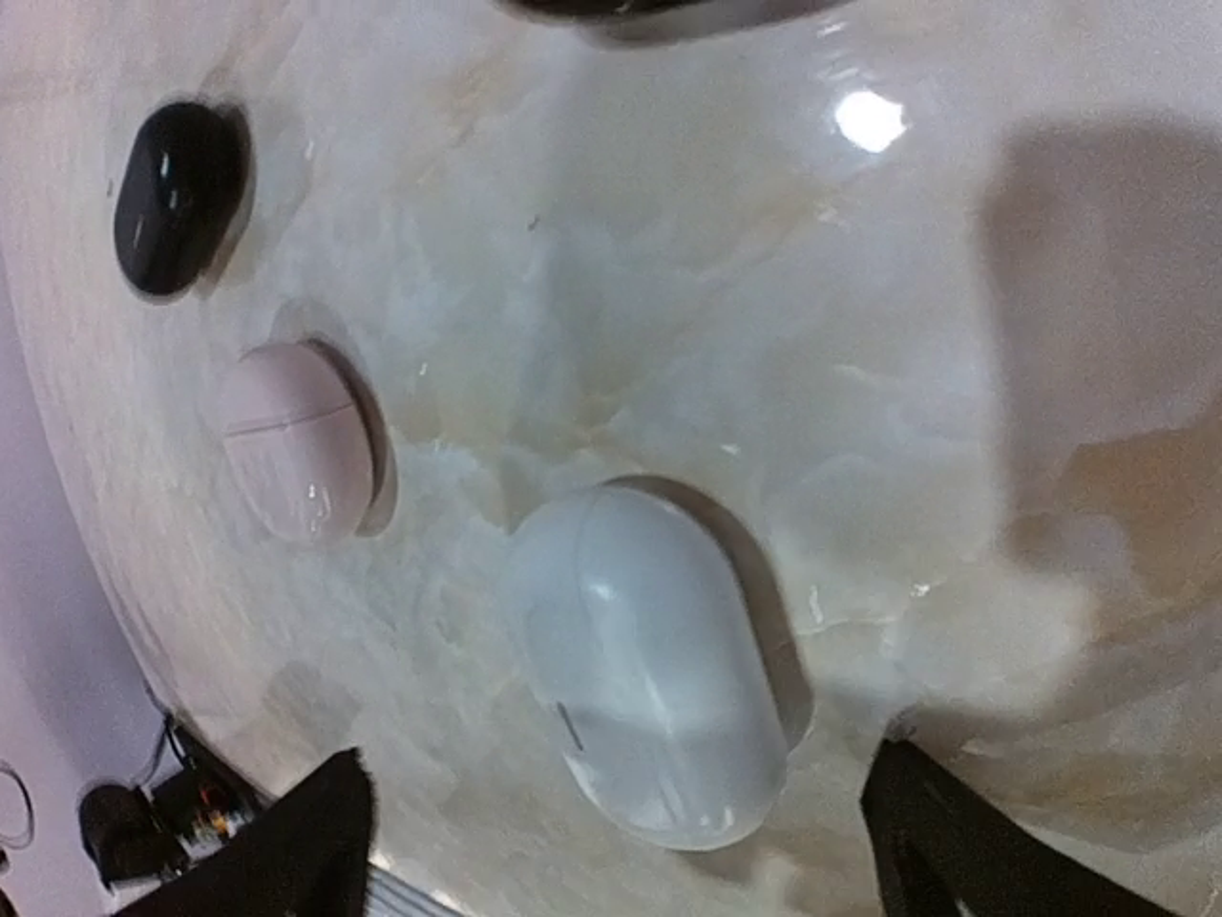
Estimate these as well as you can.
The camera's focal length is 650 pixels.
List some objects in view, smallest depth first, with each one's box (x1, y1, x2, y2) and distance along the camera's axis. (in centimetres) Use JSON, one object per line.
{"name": "white computer mouse", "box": [504, 485, 787, 850], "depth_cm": 9.0}
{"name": "black object", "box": [115, 101, 248, 296], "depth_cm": 12.2}
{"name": "white computer mouse", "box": [218, 342, 374, 544], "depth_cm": 12.6}

